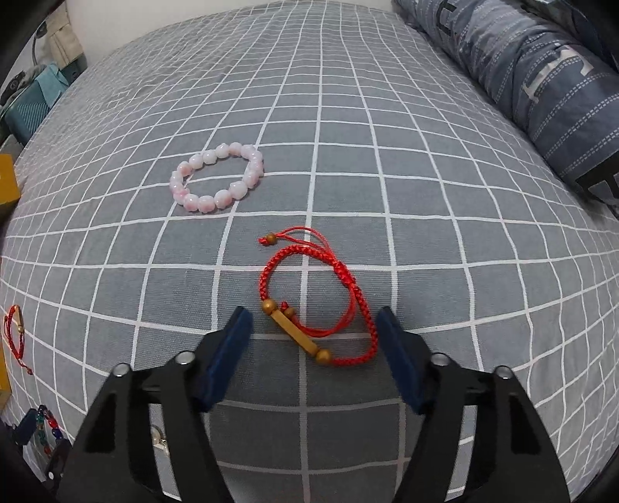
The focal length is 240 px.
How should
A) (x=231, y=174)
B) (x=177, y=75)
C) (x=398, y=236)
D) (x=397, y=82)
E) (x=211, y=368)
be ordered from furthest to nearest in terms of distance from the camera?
(x=177, y=75) → (x=397, y=82) → (x=231, y=174) → (x=398, y=236) → (x=211, y=368)

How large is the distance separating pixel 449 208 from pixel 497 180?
3.27 inches

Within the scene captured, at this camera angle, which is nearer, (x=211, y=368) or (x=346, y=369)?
(x=211, y=368)

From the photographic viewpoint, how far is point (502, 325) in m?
0.108

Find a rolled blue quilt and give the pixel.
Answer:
(542, 77)

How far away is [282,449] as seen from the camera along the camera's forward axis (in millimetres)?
84

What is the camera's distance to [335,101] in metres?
0.220

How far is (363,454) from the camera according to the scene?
8.3cm

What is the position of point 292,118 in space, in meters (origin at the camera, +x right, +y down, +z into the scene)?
(-0.022, -0.126, 0.200)

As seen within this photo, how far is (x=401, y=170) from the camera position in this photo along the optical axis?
16.5cm

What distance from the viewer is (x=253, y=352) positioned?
10.5 centimetres

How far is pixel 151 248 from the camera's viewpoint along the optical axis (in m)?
0.128

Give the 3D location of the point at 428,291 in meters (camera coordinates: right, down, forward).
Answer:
(0.062, 0.022, 0.120)

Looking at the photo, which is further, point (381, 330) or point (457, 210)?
point (457, 210)

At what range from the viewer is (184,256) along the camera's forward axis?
5.00 inches

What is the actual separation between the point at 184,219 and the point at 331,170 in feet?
0.352

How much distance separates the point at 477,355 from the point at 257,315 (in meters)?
0.124

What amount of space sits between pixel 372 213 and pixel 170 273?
0.422 feet
